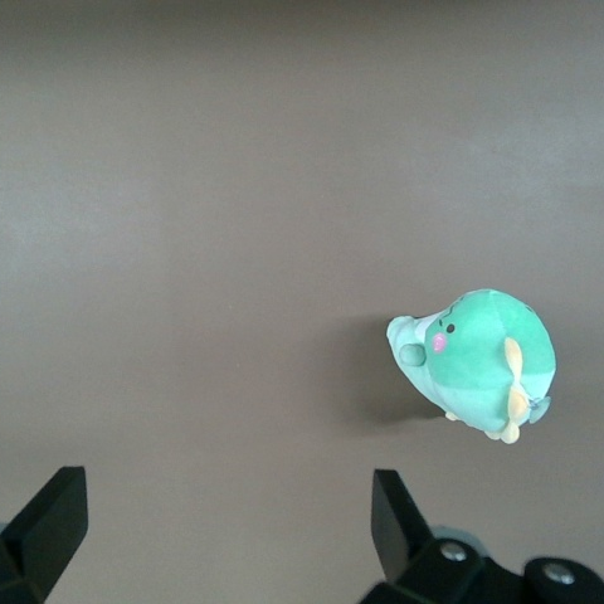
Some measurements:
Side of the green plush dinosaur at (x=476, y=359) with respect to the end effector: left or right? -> right
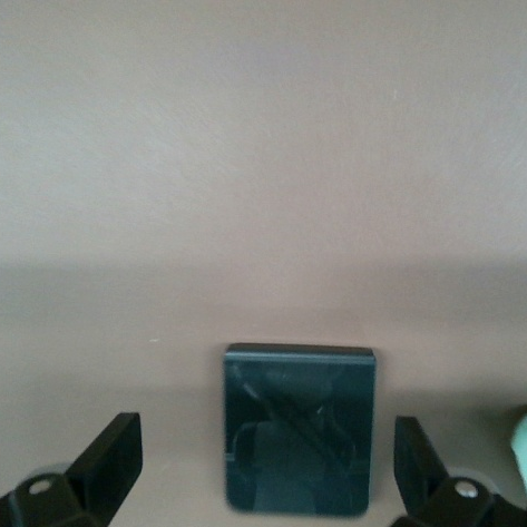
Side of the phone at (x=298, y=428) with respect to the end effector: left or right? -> right
